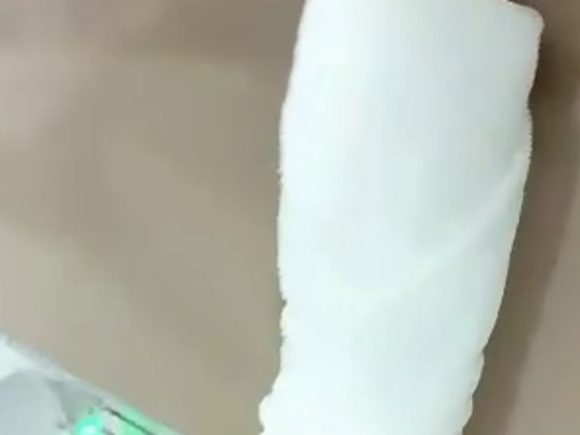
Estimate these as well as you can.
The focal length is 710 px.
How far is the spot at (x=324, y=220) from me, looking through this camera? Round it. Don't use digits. twenty-three centimetres
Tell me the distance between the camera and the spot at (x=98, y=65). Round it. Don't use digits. forty-two centimetres
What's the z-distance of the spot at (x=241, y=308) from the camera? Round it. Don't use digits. thirty-seven centimetres
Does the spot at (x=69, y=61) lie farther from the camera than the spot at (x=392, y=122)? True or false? true
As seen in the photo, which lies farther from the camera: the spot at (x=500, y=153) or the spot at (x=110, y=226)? the spot at (x=110, y=226)
